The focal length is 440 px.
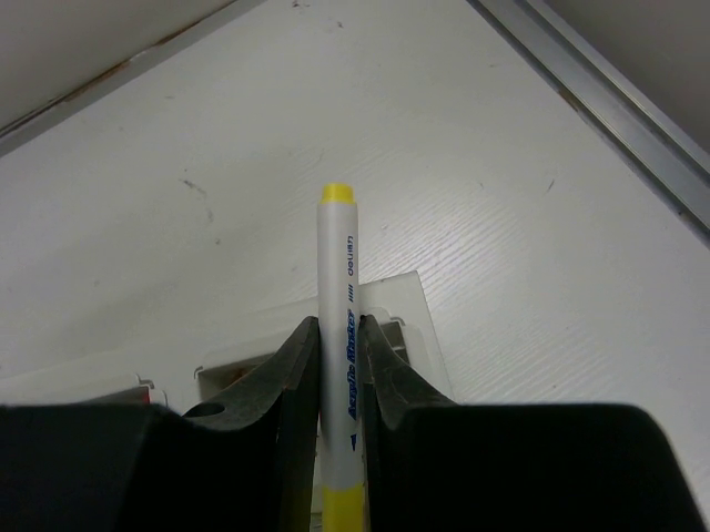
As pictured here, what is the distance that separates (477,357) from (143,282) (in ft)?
0.76

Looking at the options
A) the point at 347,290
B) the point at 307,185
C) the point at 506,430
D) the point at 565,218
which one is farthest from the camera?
the point at 307,185

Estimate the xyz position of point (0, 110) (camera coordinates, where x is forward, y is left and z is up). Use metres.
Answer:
(0.358, 0.294, 0.131)

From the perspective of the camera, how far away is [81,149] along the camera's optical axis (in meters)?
0.35

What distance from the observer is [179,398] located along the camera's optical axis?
0.15 m

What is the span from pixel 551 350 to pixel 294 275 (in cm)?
17.1

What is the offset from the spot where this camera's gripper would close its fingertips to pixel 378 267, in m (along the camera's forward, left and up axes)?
(0.144, -0.020, 0.020)

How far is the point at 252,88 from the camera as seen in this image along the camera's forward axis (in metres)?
0.34

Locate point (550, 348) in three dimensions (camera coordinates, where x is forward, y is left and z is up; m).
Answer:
(0.267, -0.119, -0.049)

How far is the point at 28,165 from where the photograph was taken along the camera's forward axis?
347mm

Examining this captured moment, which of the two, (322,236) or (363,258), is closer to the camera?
(322,236)

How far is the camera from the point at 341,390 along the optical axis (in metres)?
0.12

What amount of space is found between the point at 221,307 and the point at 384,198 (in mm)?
134

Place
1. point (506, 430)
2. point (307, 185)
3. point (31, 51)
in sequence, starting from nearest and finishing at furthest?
point (506, 430), point (307, 185), point (31, 51)

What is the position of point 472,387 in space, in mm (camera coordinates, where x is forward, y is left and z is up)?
(266, -70, -72)

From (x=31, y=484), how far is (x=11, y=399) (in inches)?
6.54

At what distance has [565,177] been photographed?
298 millimetres

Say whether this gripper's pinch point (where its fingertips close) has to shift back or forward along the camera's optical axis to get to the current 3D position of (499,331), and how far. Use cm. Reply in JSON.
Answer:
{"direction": "forward", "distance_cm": 12.5}

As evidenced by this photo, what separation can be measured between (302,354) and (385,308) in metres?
0.05

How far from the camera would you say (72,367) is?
0.16 metres

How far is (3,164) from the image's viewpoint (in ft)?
1.15

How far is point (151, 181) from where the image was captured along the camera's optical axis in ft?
1.08

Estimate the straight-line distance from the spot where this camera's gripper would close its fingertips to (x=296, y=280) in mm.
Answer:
152

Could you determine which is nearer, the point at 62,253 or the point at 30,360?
the point at 30,360

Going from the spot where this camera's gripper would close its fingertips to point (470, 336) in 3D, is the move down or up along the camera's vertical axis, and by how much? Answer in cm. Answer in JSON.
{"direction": "down", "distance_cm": 2.3}

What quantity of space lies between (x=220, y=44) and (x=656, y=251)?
360mm
